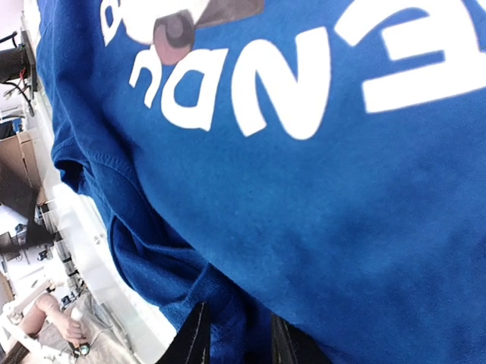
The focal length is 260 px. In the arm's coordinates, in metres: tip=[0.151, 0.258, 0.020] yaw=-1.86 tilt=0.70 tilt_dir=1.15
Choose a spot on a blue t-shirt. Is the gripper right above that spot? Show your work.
Blue t-shirt: pixel (294, 140)
Spot straight below the gripper: (244, 308)
Error right in the image: about 0.013 m
Error up in the image: about 0.068 m
Image right, in the arm's axes = (cos(yaw), sin(yaw)) = (cos(-1.86), sin(-1.86)) = (-0.285, -0.958)
Image up, in the arm's axes = (-sin(yaw), cos(yaw)) = (0.958, -0.285)
Move = error right * image right + error up * image up = 0.013 * (-0.285, -0.958) + 0.068 * (0.958, -0.285) = (0.061, -0.032) m
Goal = tip + move = (0.151, 0.258) + (0.061, -0.032) = (0.212, 0.226) m
Length of the move = sqrt(0.061^2 + (-0.032)^2) = 0.069 m
Lined up (within 0.02 m)? 0.069 >= 0.02, so no
